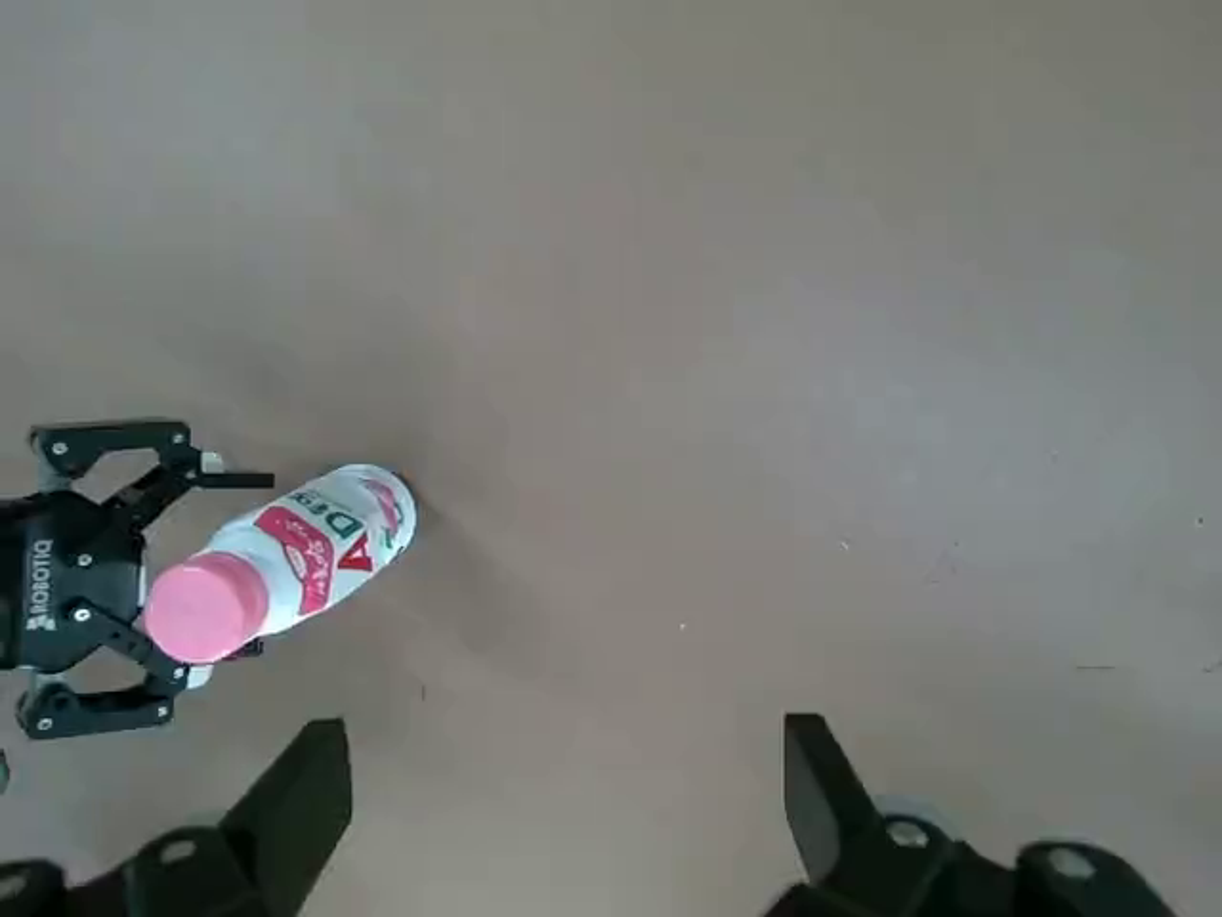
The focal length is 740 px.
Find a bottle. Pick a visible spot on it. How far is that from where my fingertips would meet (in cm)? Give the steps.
Where the fingertips would meet: at (573, 720), depth ≈ 15.6 cm
Bottle: at (316, 541), depth ≈ 32.8 cm
Ahead = object depth - fingertip depth = 32.8 - 15.6 = 17.2 cm
Right of the fingertips ≈ -12.4 cm
Down from the fingertips ≈ -1.9 cm
Total distance = √(ahead² + right² + down²) = √(17.2² + (-12.4)² + (-1.9)²) = 21.3 cm
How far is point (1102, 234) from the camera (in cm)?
44.5
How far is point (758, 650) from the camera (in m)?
0.480
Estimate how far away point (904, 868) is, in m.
0.089
